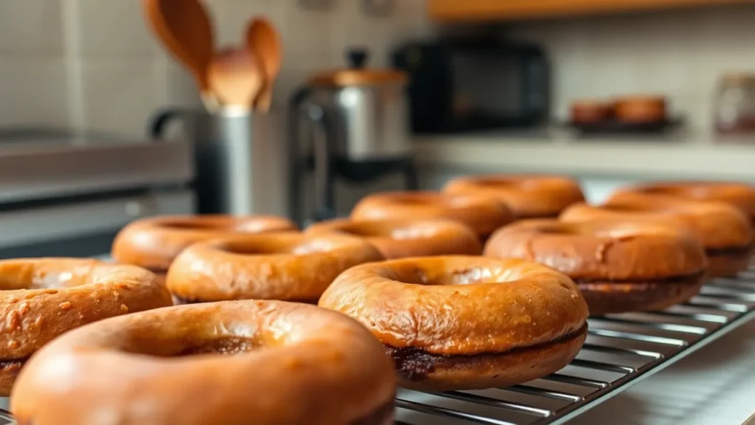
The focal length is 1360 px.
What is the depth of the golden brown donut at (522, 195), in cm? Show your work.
Edges: (443, 192), (583, 192)
Actual span parallel to the image plane: about 7.7 cm
Apparent span = 583 - 443 = 140 px
Depth = focal length * actual span / apparent span = 1360 * 7.7 / 140 = 74.8 cm
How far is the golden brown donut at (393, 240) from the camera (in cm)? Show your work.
Edges: (308, 233), (475, 233)
Actual span parallel to the image plane: about 7.7 cm
Apparent span = 475 - 308 = 167 px
Depth = focal length * actual span / apparent span = 1360 * 7.7 / 167 = 62.7 cm
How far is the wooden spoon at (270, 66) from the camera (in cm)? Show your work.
Edges: (255, 16), (267, 110)
Actual span parallel to the image plane: about 7.0 cm
Apparent span = sqrt((267 - 255)^2 + (110 - 16)^2) = 95 px
Depth = focal length * actual span / apparent span = 1360 * 7.0 / 95 = 100.2 cm
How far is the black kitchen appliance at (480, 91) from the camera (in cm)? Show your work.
Edges: (392, 65), (546, 54)
Actual span parallel to the image plane: about 16.0 cm
Apparent span = sqrt((546 - 392)^2 + (65 - 54)^2) = 154 px
Depth = focal length * actual span / apparent span = 1360 * 16.0 / 154 = 141.3 cm
